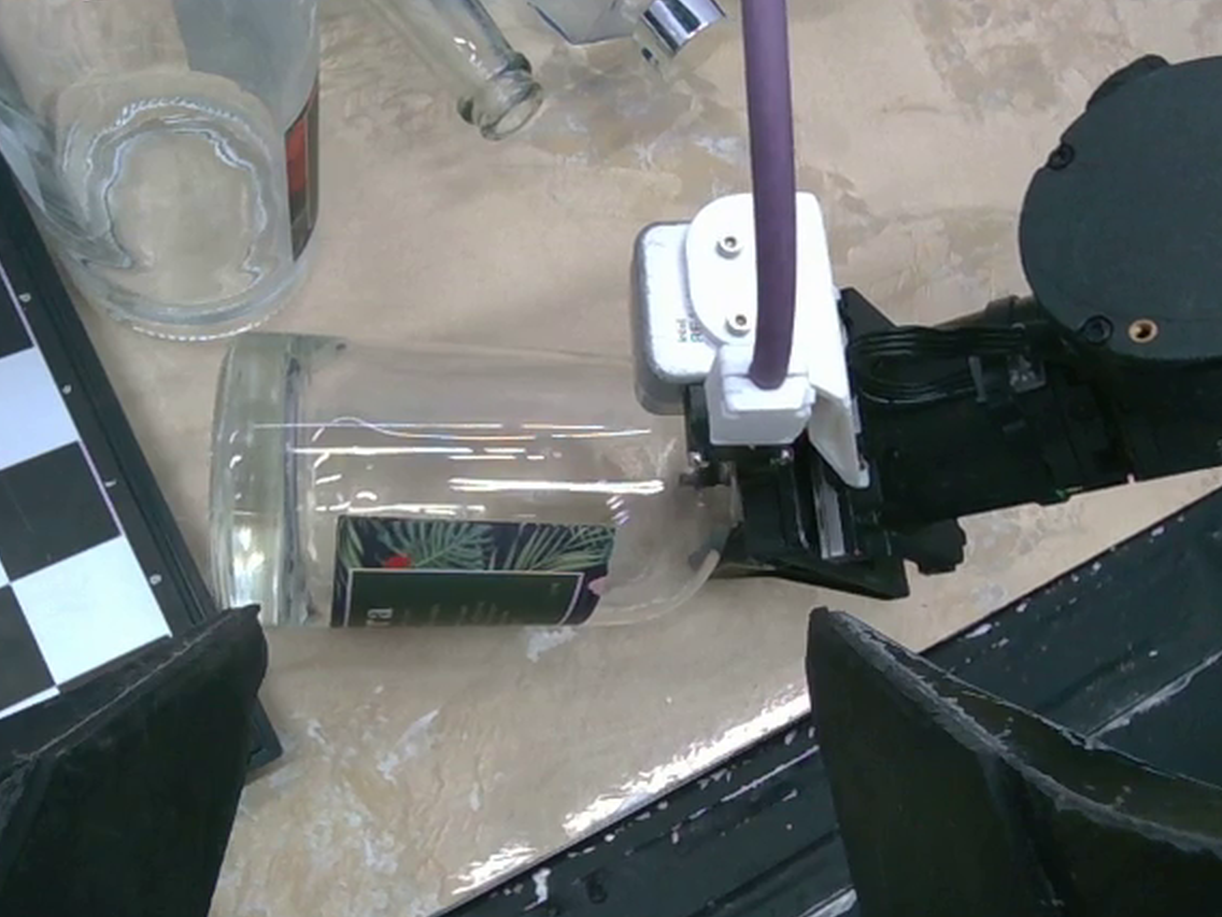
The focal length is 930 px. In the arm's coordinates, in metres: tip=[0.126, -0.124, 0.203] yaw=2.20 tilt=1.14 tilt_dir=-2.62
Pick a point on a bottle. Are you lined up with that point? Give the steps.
Bottle: pixel (452, 487)
Spot straight below the gripper: (427, 691)
Offset right in the image ≈ -0.004 m
Offset up in the image ≈ 0.050 m
Image right, in the arm's axes = (cos(yaw), sin(yaw)) = (cos(2.20), sin(2.20)) = (-0.589, 0.808)
Image up, in the arm's axes = (-sin(yaw), cos(yaw)) = (-0.808, -0.589)
Move = offset right × image right + offset up × image up = -0.004 × (-0.589, 0.808) + 0.050 × (-0.808, -0.589) = (-0.038, -0.033) m
Target = tip + move = (0.126, -0.124) + (-0.038, -0.033) = (0.088, -0.157) m
Distance to move = √((-0.038)² + (-0.033)²) = 0.050 m
Lined up (within 0.02 m)? 0.050 ≥ 0.02, so no
